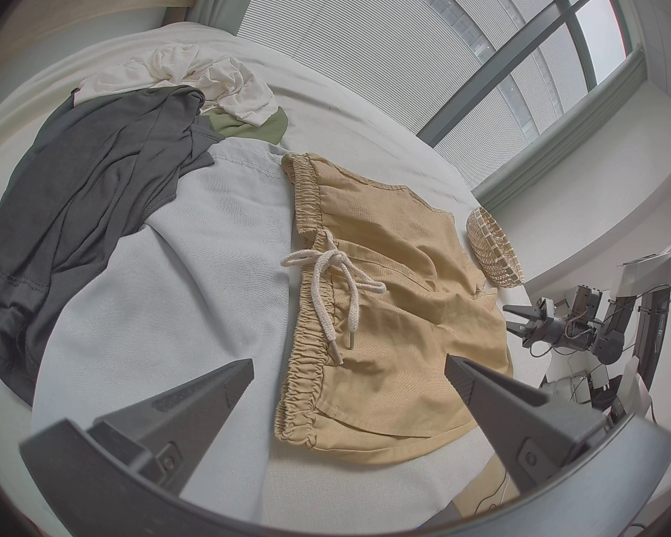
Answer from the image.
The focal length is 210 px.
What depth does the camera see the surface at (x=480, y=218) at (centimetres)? About 47.9 centimetres.
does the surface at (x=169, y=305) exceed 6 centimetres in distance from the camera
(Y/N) Y.
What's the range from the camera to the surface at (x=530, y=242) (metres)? Depth: 1.373 metres.
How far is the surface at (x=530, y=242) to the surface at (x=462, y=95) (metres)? About 1.361 metres apart.
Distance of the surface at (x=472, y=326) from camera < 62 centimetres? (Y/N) Y.
